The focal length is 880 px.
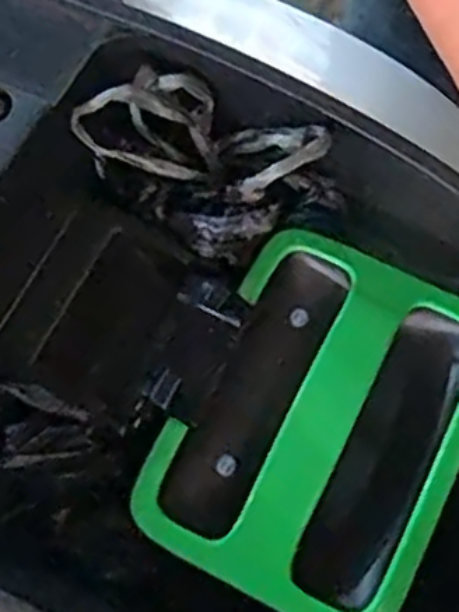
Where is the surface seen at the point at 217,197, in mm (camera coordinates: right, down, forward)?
(-6, -58, 466)

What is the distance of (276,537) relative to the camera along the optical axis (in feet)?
1.42

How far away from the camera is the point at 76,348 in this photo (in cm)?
49.0

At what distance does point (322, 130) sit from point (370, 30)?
0.29 meters

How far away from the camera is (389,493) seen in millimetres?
467

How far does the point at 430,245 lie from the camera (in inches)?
19.93

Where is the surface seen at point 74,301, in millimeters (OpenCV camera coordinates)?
(-83, -4, 488)

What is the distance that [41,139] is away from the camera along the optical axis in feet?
1.45

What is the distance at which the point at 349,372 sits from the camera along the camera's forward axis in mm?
448

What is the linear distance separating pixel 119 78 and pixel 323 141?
4.48 inches

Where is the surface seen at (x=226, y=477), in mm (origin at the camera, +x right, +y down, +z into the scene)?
(-1, 84, 458)

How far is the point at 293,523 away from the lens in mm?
431

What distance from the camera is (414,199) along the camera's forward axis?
507mm

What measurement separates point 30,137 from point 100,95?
43 mm

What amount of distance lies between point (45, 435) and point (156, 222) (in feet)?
0.41

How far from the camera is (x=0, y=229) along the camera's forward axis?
0.45 metres

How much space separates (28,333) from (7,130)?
10.9cm
